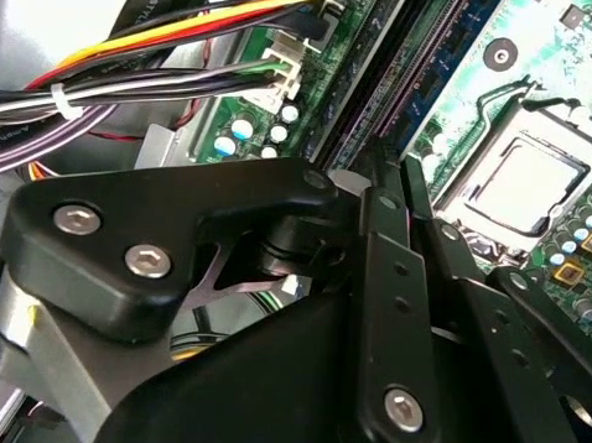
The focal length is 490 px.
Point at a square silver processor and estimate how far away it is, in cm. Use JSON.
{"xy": [530, 170], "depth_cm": 18.9}
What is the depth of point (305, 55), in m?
0.170
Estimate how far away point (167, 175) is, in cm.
9.5
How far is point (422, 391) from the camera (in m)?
0.070
